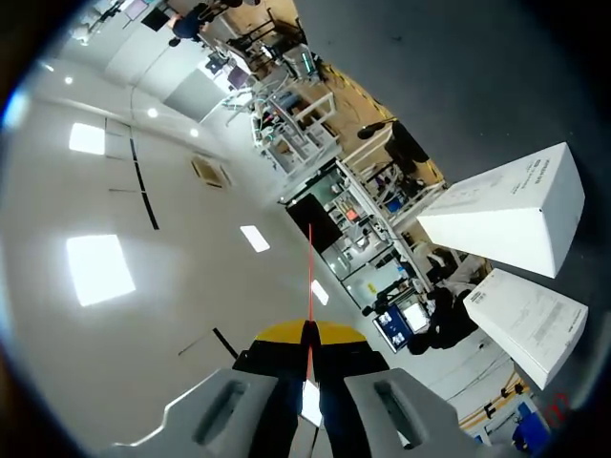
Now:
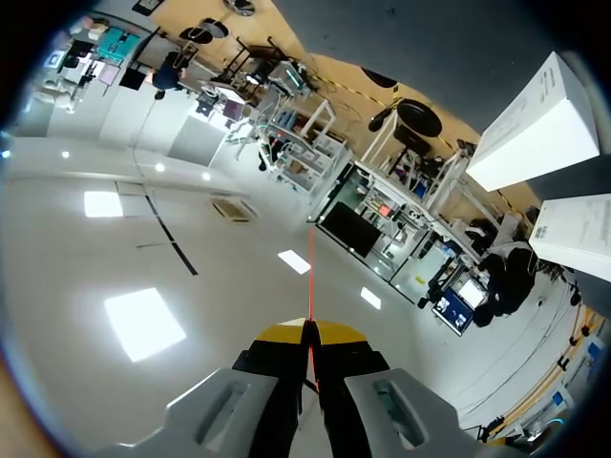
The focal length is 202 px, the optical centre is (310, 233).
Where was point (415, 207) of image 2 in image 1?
[381, 221]
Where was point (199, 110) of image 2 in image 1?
[208, 66]
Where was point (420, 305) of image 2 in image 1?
[364, 313]
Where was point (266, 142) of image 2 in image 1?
[259, 117]
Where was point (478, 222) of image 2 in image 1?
[442, 252]
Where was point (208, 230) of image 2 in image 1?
[180, 187]
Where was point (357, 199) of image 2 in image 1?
[330, 196]
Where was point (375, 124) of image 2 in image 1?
[365, 133]
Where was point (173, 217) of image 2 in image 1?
[150, 166]
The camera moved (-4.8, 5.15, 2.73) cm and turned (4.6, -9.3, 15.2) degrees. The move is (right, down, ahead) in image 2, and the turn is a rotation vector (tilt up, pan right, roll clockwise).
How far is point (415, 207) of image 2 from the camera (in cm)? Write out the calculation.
Same point in image 1: (381, 221)
Lens distortion: too large to triangulate
Depth by eye ≈ 161.2 cm
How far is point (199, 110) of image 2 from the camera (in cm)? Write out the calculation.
Same point in image 1: (208, 66)
Lens distortion: too large to triangulate
Depth by eye ≈ 387.8 cm
